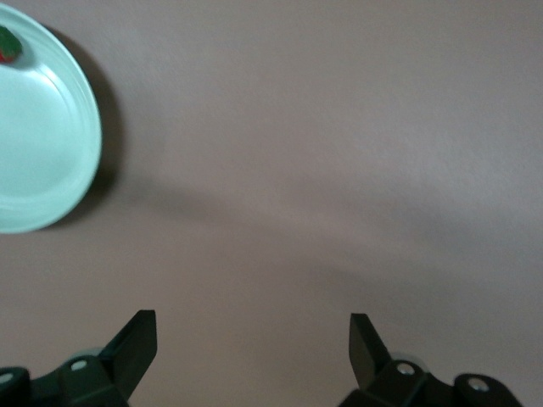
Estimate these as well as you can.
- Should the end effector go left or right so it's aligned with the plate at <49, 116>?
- Left, no doubt.
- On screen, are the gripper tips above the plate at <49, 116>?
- No.
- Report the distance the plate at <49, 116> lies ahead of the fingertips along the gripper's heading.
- The plate at <49, 116>: 6.0 in.
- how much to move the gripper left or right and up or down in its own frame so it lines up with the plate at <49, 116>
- Move the gripper 7.9 in to the left and 5.3 in up.
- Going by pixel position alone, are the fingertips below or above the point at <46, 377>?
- The fingertips appear above the point at <46, 377> in the picture.
